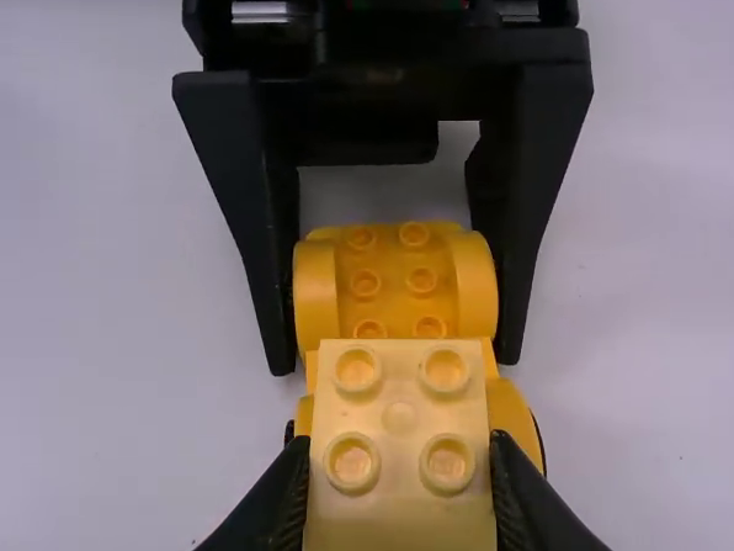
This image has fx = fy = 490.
Question: Please say distance from gripper finger tip until the paler yellow block at pixel (400, 501).
Answer: 15 millimetres

